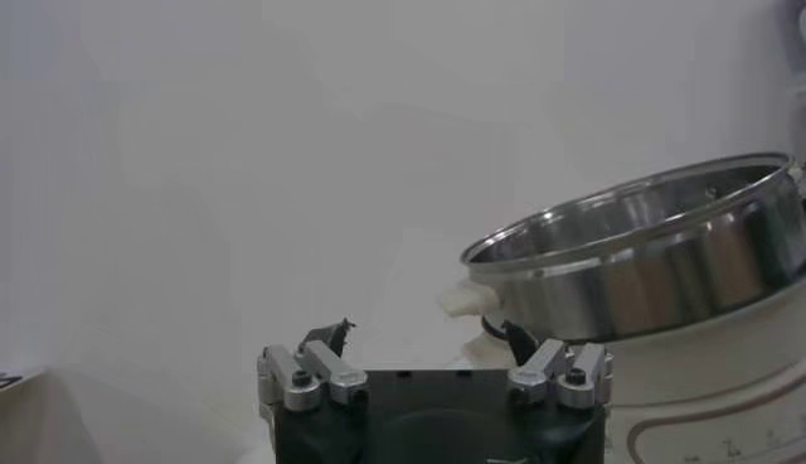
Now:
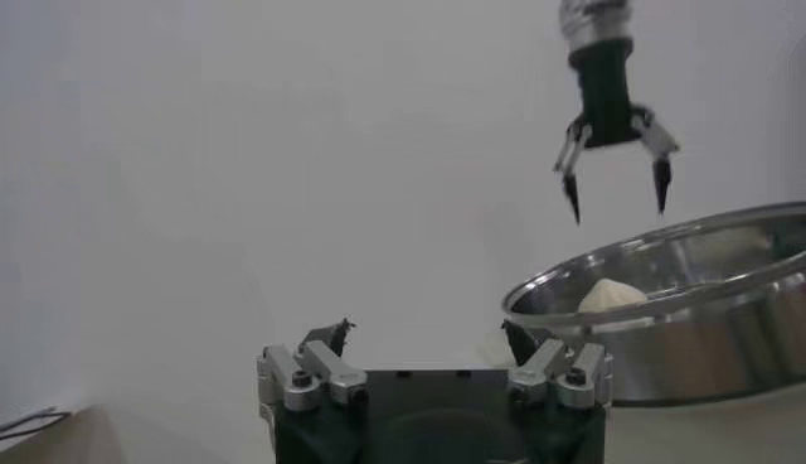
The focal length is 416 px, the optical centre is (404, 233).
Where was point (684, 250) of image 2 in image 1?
[635, 206]
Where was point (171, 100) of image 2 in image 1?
[120, 50]
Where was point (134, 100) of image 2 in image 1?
[77, 48]
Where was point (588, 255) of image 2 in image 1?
[546, 213]
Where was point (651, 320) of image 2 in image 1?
[597, 261]
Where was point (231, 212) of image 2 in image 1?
[189, 171]
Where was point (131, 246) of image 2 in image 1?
[82, 206]
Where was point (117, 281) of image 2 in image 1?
[68, 243]
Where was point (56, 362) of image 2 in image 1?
[2, 327]
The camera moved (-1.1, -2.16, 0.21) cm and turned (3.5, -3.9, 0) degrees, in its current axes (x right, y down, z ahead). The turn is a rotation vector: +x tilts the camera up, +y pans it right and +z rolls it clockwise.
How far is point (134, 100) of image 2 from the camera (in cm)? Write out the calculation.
Same point in image 1: (77, 48)
Lens distortion: small
With the camera's turn undone = (77, 48) rotated by (-3.5, 3.9, 0) degrees = (128, 86)
Disparity in y = 86 - 100 = -14 px
Pixels from centre = 86 - 233 = -147 px
Depth = (focal length * move down - pixels from centre * move ahead) / disparity = (416 * (-2.16) - (-147) * 0.21) / (-14) = (-898.56 - (-30.87)) / (-14) = -867.69 / (-14) = 62.0 cm
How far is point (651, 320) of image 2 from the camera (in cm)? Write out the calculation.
Same point in image 1: (597, 261)
Lens distortion: small
With the camera's turn undone = (597, 261) rotated by (-3.5, 3.9, 0) degrees = (634, 288)
Disparity in y = 288 - 320 = -32 px
Pixels from centre = 288 - 233 = 55 px
Depth = (focal length * move down - pixels from centre * move ahead) / disparity = (416 * (-2.16) - 55 * 0.21) / (-32) = (-898.56 - 11.55) / (-32) = -910.11 / (-32) = 28.4 cm
